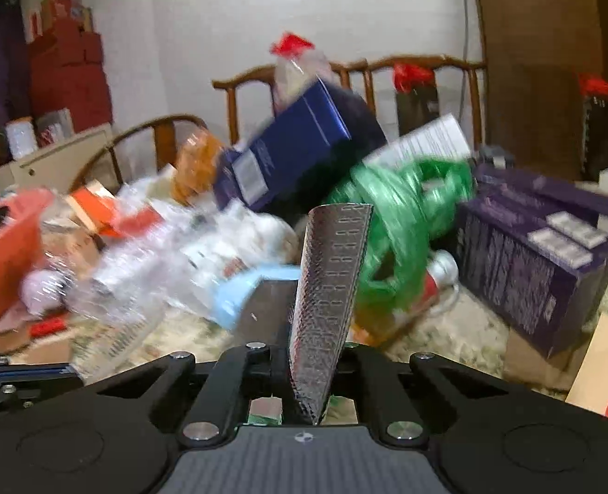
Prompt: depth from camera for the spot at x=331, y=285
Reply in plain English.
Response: In this image, the depth of the spot at x=331, y=285 is roughly 8.9cm.

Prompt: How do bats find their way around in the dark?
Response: Many bats make high-pitched calls and listen for the echoes.

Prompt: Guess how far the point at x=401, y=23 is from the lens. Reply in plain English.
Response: The point at x=401, y=23 appears at a camera distance of 113.1cm.

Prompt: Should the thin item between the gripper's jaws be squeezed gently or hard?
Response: Gently

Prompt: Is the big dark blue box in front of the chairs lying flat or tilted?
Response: tilted at an angle

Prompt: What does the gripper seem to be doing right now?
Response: holding up a thin, flat item

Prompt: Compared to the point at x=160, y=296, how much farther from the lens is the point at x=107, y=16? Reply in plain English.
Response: Relative to the camera, the point at x=107, y=16 is deeper than the point at x=160, y=296 by 99.9cm.

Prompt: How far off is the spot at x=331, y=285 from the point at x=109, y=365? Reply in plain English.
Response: The distance separating the point at x=109, y=365 and the spot at x=331, y=285 is roughly 22.4cm.

